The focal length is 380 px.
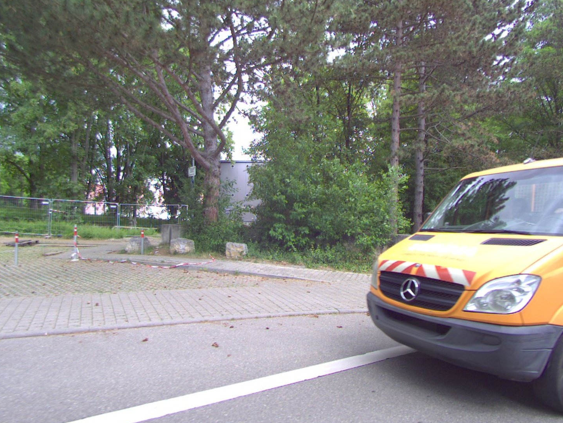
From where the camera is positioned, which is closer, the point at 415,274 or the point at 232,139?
the point at 415,274

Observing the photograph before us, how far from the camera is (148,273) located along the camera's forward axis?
924cm

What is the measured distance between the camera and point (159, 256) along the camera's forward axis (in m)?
11.2

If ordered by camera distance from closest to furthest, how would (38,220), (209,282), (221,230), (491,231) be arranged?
(491,231) → (209,282) → (221,230) → (38,220)

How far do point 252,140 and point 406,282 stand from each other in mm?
18474

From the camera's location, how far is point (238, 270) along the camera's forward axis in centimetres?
1021

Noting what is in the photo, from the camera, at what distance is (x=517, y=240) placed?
375 centimetres

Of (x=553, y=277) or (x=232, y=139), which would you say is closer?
(x=553, y=277)

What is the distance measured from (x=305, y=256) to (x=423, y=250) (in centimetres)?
774

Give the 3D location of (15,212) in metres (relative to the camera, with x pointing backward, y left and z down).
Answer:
(-21.71, 15.65, 0.06)

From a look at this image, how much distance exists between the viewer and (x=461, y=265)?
373 cm

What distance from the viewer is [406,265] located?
428 centimetres

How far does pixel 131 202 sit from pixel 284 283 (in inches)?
953

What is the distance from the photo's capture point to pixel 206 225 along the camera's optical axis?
14.3m

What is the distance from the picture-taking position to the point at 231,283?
8452 millimetres

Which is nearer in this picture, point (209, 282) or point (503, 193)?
point (503, 193)

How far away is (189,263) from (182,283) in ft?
7.73

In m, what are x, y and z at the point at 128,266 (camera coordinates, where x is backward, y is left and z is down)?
(-10.05, 4.13, 1.42)

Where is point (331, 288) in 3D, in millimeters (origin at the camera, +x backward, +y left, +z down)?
(-8449, -1073, 1607)

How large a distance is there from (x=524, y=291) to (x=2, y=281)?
29.9 ft

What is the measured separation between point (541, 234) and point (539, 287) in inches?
26.3

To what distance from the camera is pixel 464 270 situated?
12.3ft

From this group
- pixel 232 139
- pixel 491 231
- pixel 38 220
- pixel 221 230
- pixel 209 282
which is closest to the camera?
pixel 491 231
